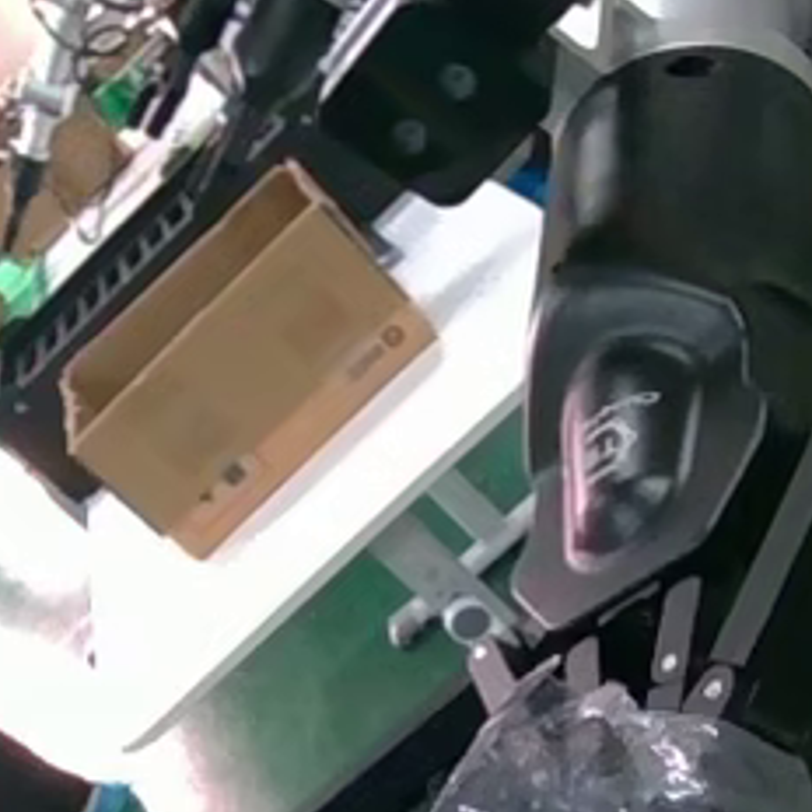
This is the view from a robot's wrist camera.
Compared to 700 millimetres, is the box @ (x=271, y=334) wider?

No

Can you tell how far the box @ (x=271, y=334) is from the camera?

1166 millimetres

